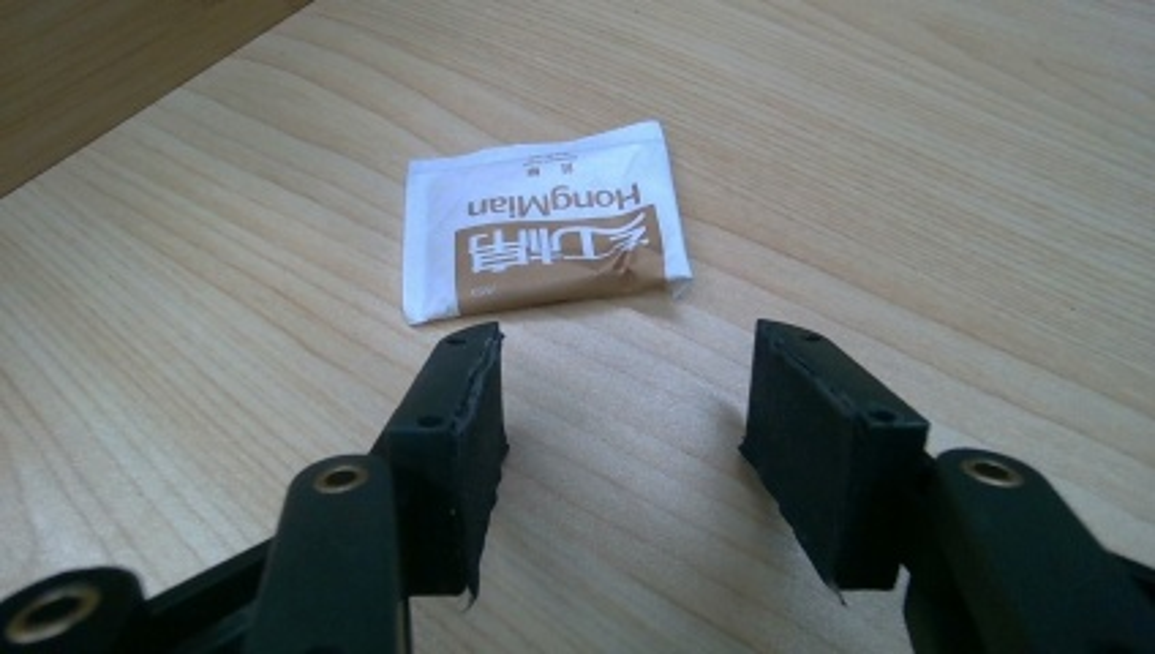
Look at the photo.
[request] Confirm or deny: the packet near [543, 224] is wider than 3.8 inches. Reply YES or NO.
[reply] NO
